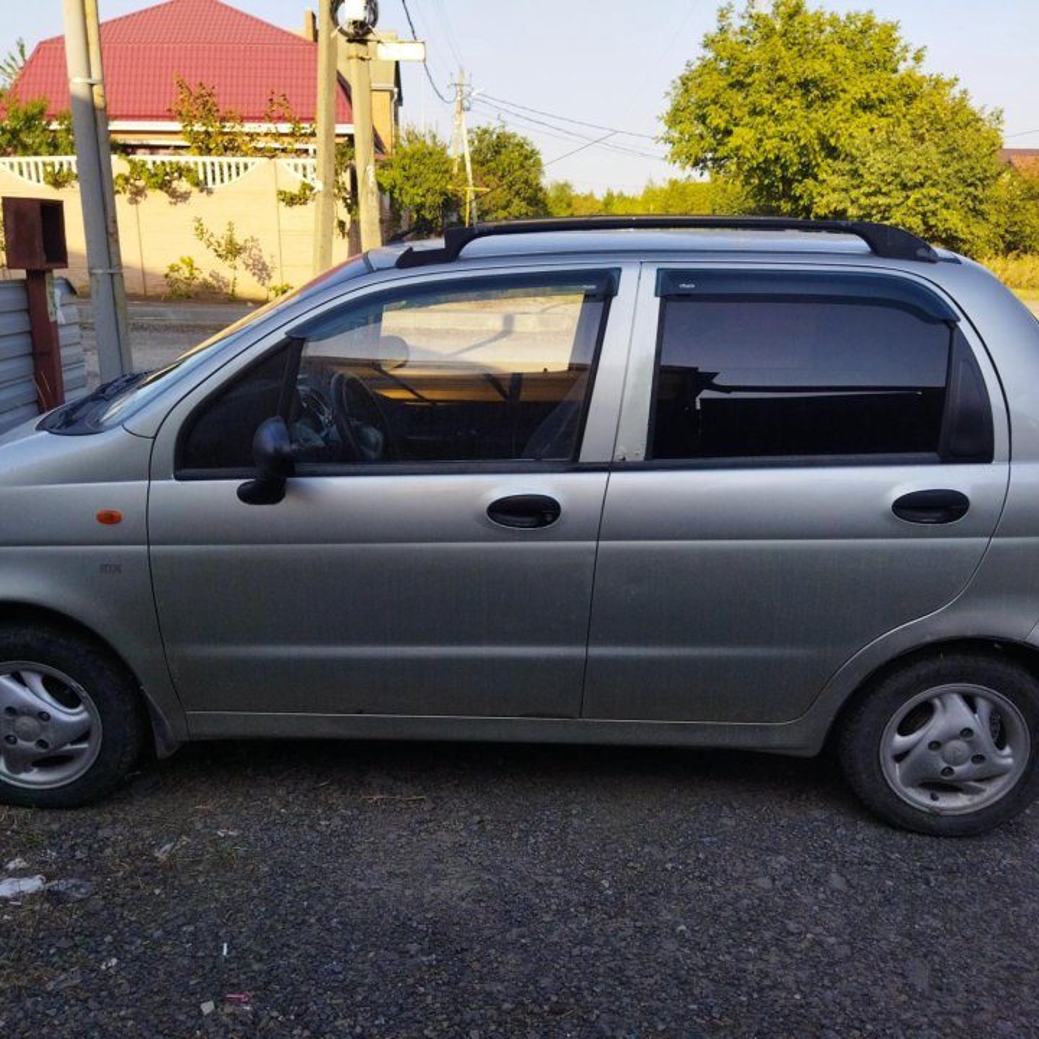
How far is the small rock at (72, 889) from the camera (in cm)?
312.7
